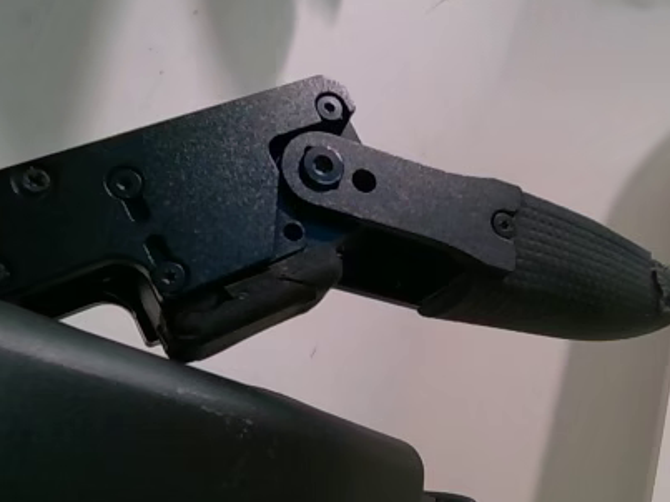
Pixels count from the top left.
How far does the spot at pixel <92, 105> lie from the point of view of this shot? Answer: About 27.4 cm.
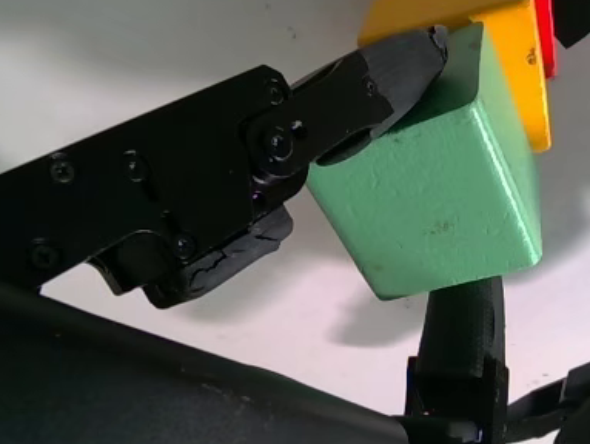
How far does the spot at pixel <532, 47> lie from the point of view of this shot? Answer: About 16.3 cm.
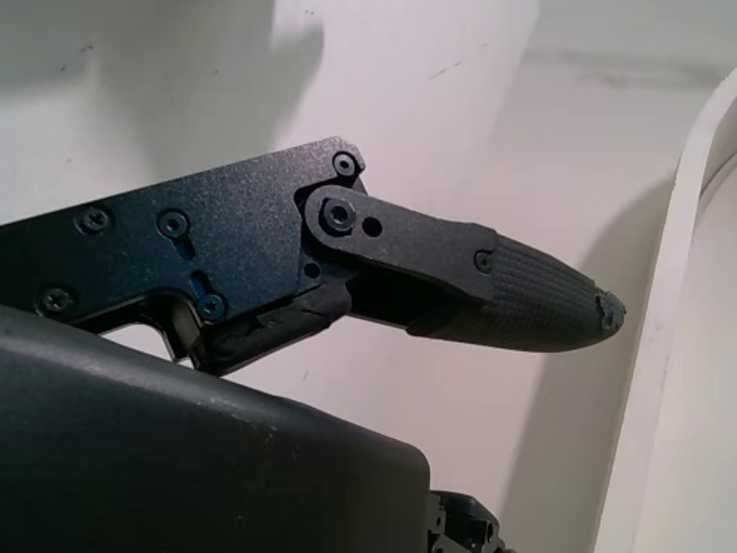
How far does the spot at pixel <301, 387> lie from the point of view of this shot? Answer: About 50.8 cm.
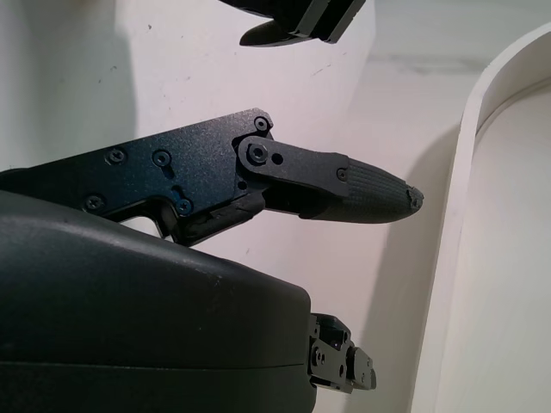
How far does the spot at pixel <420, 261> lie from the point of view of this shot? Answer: About 84.3 cm.
